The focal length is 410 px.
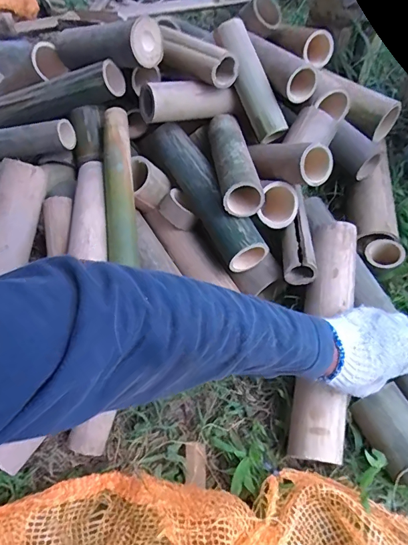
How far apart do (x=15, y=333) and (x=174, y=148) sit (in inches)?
19.89

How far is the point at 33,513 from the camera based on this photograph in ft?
1.420

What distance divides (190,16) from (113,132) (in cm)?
64.9

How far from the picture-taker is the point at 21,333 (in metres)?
0.208

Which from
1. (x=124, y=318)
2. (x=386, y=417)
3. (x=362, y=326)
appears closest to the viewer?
(x=124, y=318)

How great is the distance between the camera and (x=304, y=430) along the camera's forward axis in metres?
0.490

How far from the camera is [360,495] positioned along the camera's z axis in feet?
1.482

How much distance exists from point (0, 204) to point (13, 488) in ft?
1.232

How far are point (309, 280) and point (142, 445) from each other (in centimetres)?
30.6

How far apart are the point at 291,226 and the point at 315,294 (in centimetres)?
10.6

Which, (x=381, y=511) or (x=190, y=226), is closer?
(x=381, y=511)

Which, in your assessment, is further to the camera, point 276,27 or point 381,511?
point 276,27

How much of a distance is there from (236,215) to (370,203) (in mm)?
269

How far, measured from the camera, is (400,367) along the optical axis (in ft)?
1.426

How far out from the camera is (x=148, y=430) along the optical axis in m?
0.523

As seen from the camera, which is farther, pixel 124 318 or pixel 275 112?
pixel 275 112

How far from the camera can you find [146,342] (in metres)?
0.279

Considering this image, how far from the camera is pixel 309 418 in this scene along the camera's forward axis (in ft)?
1.637

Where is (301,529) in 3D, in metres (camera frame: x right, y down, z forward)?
(0.106, 0.279, 0.450)

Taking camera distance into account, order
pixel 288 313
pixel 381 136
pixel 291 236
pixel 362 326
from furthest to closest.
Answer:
pixel 381 136 → pixel 291 236 → pixel 362 326 → pixel 288 313

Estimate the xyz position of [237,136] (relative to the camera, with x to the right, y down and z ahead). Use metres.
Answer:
(0.049, -0.200, 0.610)

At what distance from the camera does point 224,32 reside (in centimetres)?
62.5

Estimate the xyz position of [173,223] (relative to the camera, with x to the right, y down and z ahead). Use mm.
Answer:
(-48, -76, 651)
